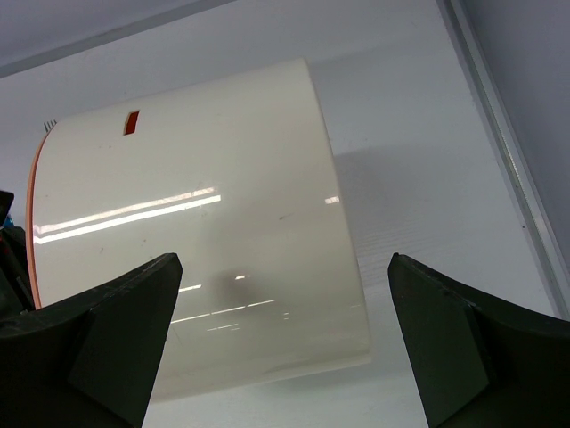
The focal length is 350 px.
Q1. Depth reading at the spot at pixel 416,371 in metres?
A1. 0.12 m

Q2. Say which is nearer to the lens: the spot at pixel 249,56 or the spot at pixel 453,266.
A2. The spot at pixel 453,266

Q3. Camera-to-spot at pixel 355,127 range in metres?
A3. 0.43 m

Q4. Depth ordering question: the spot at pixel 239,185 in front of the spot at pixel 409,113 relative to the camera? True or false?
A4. True

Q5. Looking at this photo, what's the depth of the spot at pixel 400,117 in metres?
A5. 0.42 m

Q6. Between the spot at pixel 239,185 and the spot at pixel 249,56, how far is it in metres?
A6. 0.36 m

